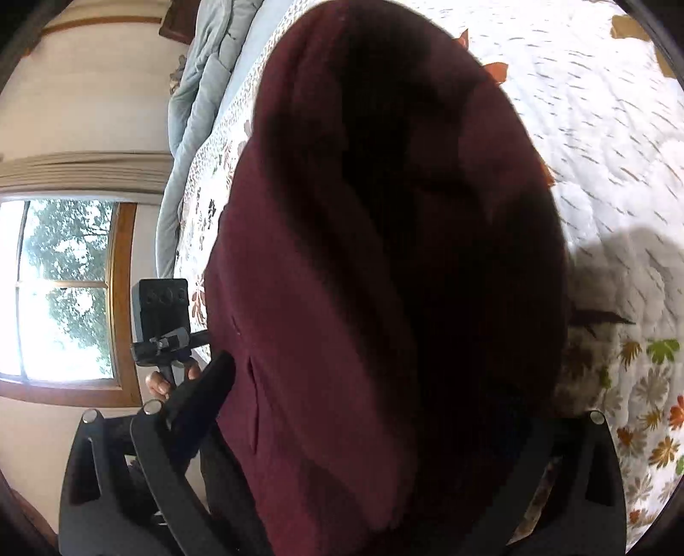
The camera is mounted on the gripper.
Does the spot at 142,181 lie farther from the camera than the spot at 177,133?
Answer:
yep
Does the spot at 246,95 lie farther from the camera than the spot at 181,151?
Answer:
nope
Does the spot at 195,121 lie farther from the camera than the spot at 140,241?
Answer:
nope
